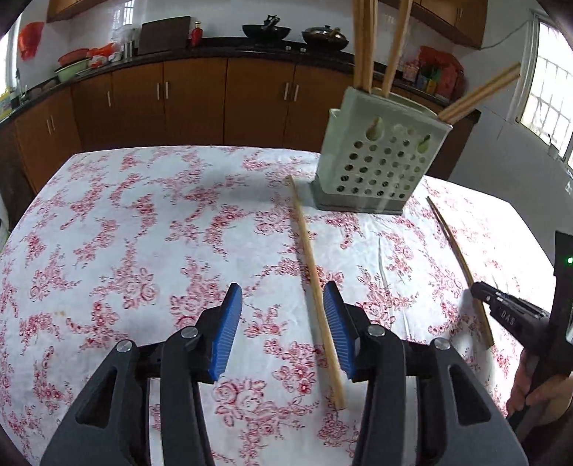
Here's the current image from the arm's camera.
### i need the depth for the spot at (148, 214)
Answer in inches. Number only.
8.3

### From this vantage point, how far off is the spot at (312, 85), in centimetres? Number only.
109.7

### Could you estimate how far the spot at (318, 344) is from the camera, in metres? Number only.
0.153

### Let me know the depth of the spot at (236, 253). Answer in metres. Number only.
0.198

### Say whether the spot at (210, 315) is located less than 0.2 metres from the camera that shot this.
Yes

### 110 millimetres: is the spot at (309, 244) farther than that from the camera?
Yes

